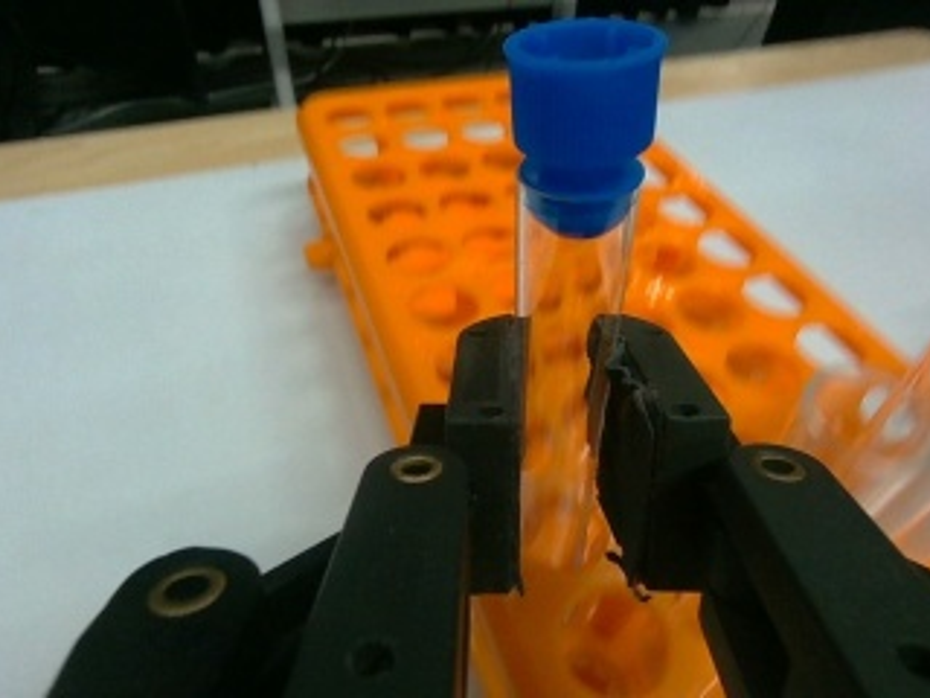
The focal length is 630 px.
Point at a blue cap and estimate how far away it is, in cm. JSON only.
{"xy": [547, 50], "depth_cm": 6.4}
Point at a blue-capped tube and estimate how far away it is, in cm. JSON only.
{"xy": [562, 242], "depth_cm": 6.7}
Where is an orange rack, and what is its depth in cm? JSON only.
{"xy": [411, 152], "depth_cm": 22.1}
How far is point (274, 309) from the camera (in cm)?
23.0
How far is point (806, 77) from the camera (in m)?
0.472
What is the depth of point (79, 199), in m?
0.270
